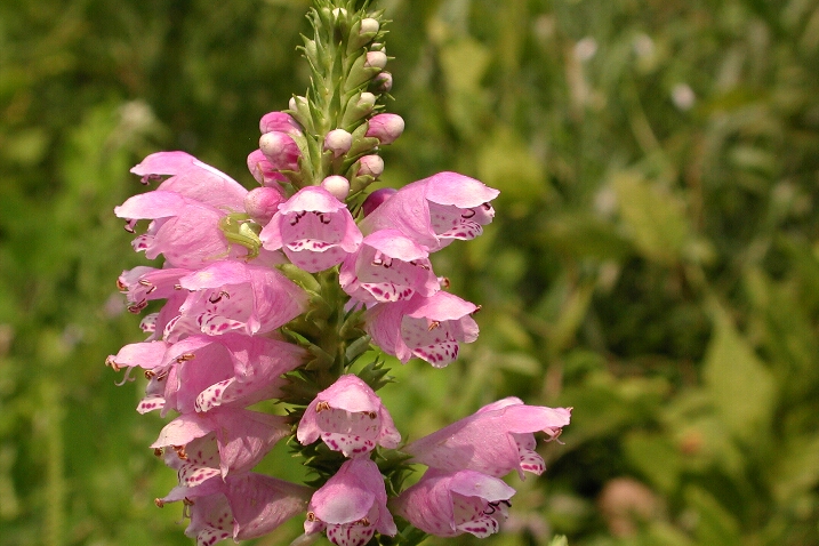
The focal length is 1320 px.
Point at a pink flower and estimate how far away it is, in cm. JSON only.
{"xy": [492, 439], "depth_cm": 21.4}
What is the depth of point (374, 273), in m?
0.207
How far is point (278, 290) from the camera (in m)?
0.208
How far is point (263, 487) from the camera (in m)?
0.214
